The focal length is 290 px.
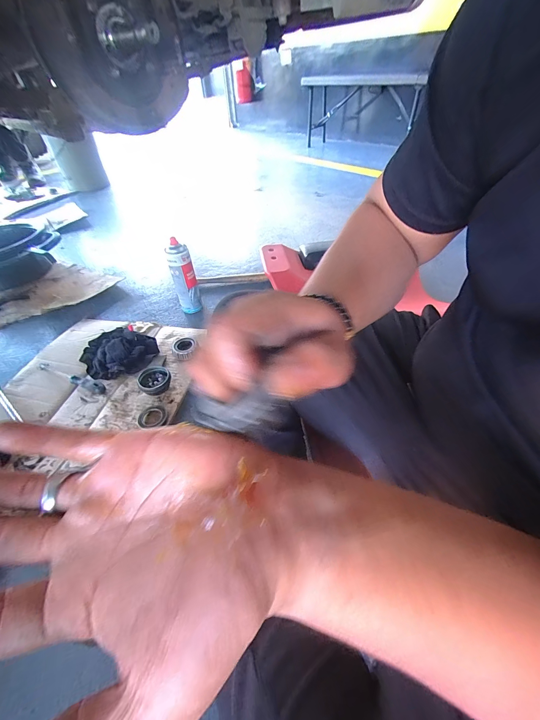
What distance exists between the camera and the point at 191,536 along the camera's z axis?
4.45 inches

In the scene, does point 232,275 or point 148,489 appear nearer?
point 148,489

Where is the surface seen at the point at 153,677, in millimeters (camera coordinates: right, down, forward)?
(-39, 105, 97)

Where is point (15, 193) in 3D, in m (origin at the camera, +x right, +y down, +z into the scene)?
(-1.781, -1.169, 2.062)

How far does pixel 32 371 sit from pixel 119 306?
316mm

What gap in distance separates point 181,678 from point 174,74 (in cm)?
95.7

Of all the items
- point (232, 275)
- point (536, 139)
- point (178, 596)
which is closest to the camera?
point (178, 596)

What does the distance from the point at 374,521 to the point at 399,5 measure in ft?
3.92

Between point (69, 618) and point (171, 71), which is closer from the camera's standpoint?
point (69, 618)

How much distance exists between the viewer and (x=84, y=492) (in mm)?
137

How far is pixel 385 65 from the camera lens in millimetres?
1932

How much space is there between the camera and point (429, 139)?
0.803 ft

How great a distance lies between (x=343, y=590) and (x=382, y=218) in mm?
334

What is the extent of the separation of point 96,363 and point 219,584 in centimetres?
77.2

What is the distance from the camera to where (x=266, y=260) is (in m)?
0.90

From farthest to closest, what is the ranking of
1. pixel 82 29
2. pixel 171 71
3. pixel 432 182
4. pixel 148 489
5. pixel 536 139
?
pixel 171 71, pixel 82 29, pixel 432 182, pixel 536 139, pixel 148 489

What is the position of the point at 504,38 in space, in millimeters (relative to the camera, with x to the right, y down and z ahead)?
(129, -177, 162)

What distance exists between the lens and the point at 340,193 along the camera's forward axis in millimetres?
1582

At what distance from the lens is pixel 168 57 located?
604mm

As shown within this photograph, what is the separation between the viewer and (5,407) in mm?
664

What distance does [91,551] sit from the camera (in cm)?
12.6

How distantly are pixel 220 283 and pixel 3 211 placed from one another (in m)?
1.71

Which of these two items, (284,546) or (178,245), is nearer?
(284,546)
